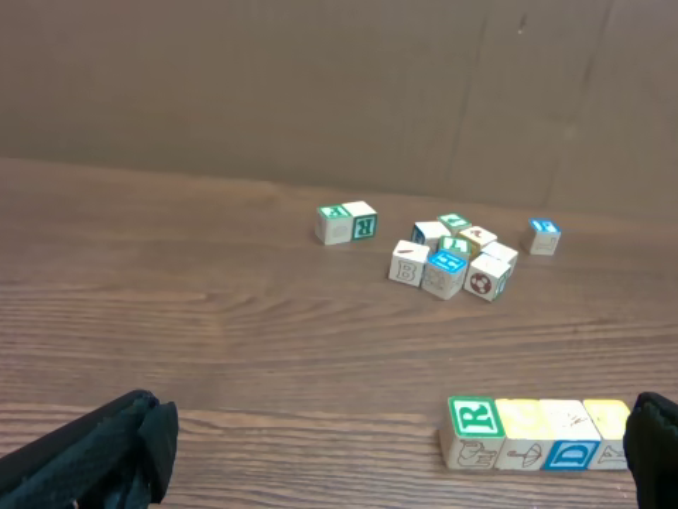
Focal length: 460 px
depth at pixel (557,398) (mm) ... 323
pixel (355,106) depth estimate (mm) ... 563
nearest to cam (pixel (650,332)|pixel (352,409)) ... pixel (352,409)
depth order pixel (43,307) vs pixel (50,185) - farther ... pixel (50,185)
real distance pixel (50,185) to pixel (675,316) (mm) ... 690
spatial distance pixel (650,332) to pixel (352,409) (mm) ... 296
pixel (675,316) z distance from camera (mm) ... 422
